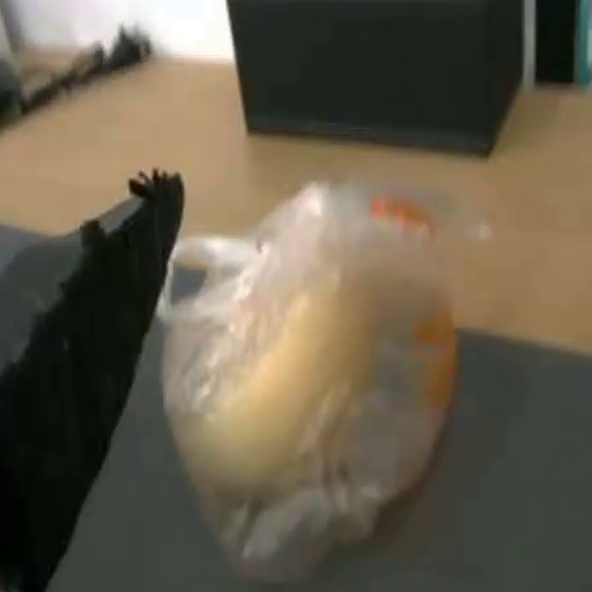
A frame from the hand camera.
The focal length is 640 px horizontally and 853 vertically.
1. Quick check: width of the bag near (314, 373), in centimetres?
10.6 cm.
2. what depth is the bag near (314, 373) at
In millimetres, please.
221 mm.
